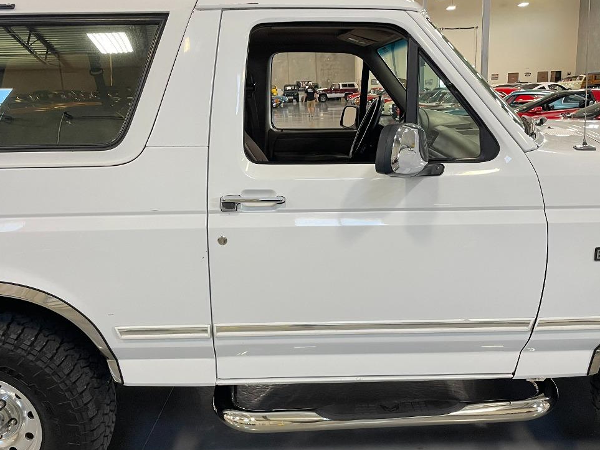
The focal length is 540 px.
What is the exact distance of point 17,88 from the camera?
2.14 metres

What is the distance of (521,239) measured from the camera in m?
2.05

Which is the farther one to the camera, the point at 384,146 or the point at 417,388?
the point at 417,388

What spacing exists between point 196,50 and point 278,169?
547mm

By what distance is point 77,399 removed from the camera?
2214mm

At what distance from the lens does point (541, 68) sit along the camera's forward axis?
33.3 metres

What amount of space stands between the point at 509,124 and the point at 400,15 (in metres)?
0.59

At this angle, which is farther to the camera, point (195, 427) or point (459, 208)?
point (195, 427)

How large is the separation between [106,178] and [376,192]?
1.00 m

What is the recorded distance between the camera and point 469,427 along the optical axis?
2.84 m

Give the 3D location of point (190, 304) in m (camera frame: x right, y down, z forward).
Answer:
(-0.42, 0.31, 2.12)

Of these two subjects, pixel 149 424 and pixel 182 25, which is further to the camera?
pixel 149 424

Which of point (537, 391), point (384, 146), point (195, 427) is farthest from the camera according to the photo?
point (195, 427)

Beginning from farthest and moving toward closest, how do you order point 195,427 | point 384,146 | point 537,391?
point 195,427
point 537,391
point 384,146

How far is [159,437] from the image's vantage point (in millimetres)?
2873

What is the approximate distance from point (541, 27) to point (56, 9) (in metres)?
36.1

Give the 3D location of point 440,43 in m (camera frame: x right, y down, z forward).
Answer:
(0.53, -0.69, 2.06)

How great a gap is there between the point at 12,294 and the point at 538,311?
203 cm

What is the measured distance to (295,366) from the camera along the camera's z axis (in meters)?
2.25

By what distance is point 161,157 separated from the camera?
6.71ft

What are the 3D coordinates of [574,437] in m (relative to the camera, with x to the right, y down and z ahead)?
(1.40, 1.08, 2.73)

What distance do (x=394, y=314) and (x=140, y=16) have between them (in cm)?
152

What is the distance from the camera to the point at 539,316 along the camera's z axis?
2.13m
